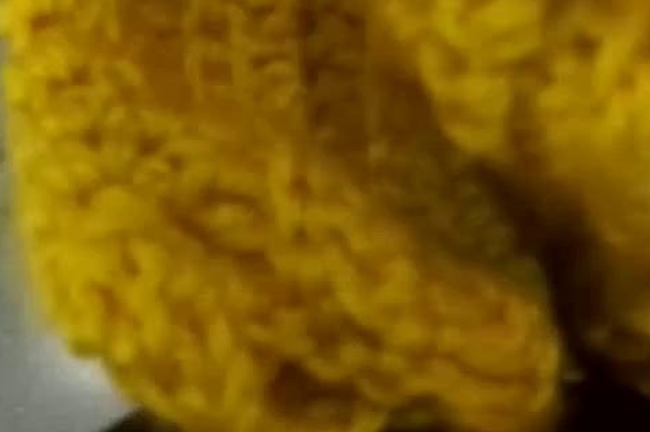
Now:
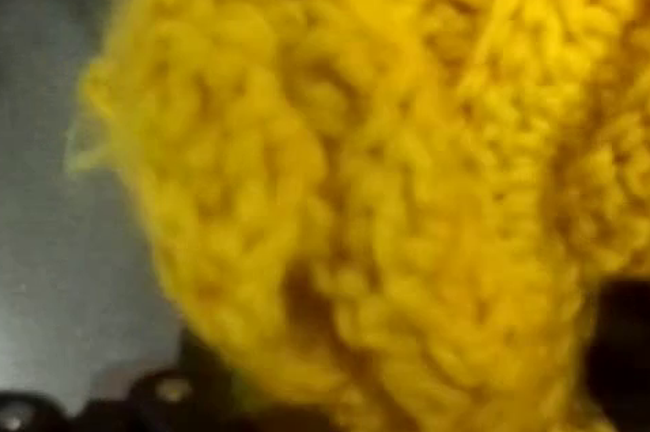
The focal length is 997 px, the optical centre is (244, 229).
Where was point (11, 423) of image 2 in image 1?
on the gripper
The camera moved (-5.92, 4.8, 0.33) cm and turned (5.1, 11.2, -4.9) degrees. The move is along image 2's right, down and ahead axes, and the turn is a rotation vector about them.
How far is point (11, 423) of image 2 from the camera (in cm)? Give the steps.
Same point in image 1: it moves with the camera, so can't triangulate
Depth: about 11.1 cm
